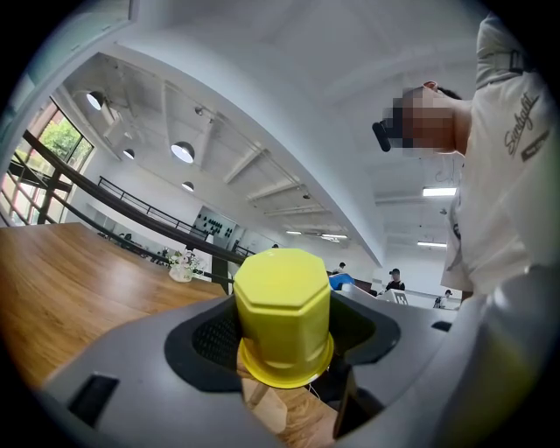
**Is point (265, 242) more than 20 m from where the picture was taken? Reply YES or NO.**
NO

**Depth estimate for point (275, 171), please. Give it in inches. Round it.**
Somewhere near 166 in.

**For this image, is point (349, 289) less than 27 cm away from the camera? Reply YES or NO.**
YES

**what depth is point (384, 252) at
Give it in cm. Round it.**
Its depth is about 423 cm.

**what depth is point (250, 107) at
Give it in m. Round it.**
Around 1.03 m.

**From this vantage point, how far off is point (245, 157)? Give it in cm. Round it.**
I'd estimate 408 cm.

